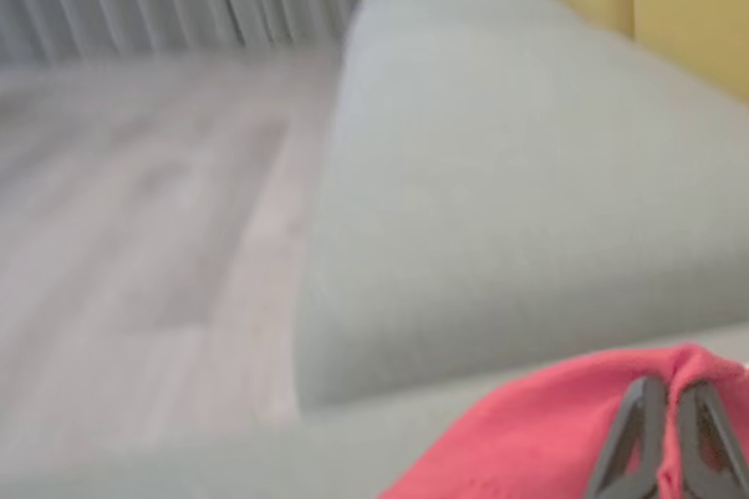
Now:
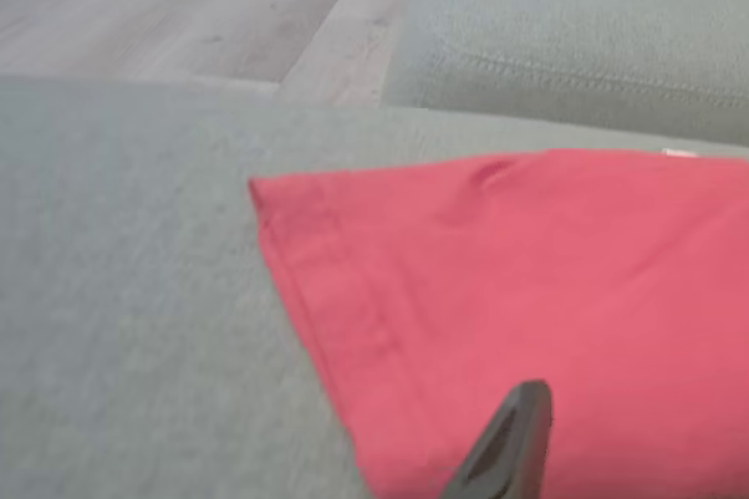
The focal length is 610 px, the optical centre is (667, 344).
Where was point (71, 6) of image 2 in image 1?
out of view
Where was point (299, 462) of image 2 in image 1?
out of view
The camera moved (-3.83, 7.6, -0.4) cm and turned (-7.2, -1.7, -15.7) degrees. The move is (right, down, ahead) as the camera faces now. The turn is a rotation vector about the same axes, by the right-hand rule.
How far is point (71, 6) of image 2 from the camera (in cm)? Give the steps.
Match in image 1: out of view, so can't triangulate
Depth ≈ 101.1 cm
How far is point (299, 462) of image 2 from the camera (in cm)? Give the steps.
Match in image 1: out of view, so can't triangulate
Depth ≈ 13.3 cm
